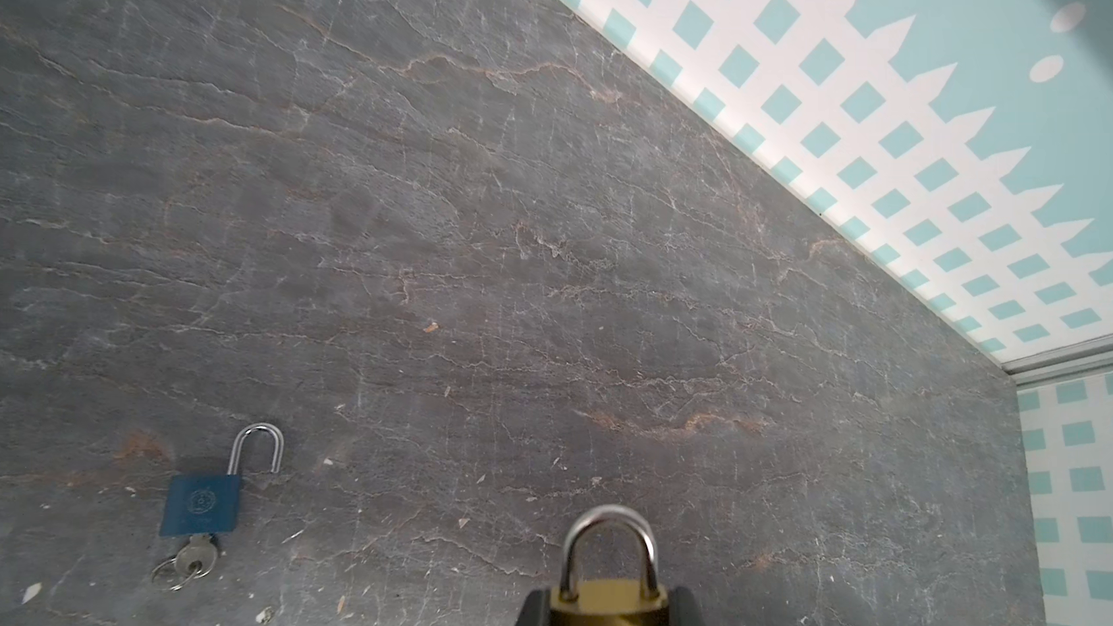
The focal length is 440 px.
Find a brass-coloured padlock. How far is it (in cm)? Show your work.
Location: (608, 615)
Opposite edges: (550, 617), (666, 617)
Apparent span = 666 - 550 = 116 px
True span: about 2.2 cm
Depth = focal length * true span / apparent span = 440 * 2.2 / 116 = 8.3 cm
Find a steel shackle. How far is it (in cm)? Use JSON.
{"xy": [261, 425], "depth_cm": 21.9}
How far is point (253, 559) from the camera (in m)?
0.209
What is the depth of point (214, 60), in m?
0.262
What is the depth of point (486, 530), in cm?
25.9
